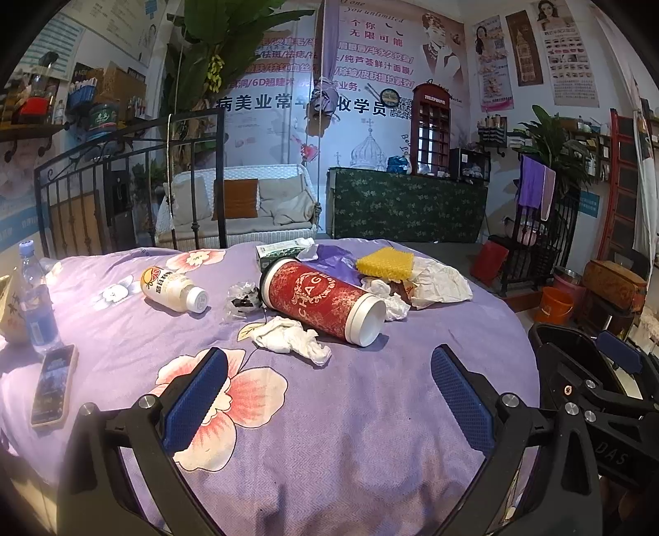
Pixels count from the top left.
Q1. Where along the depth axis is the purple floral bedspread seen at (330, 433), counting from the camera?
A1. 18.0 cm.

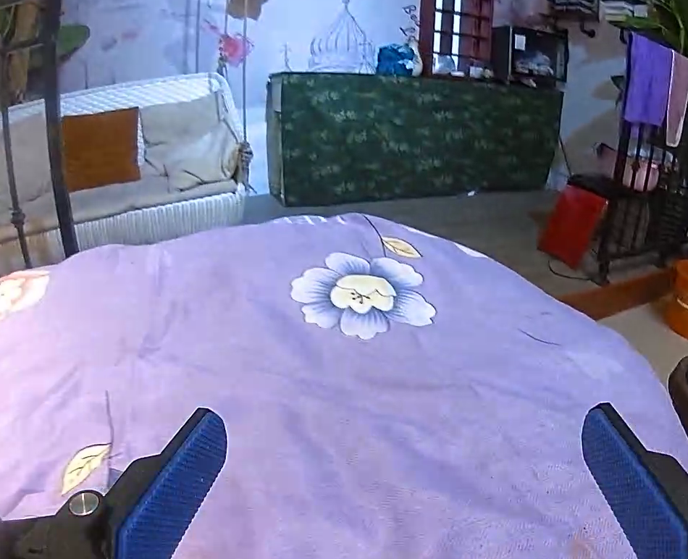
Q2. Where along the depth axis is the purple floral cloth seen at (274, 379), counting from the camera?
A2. 34.3 cm.

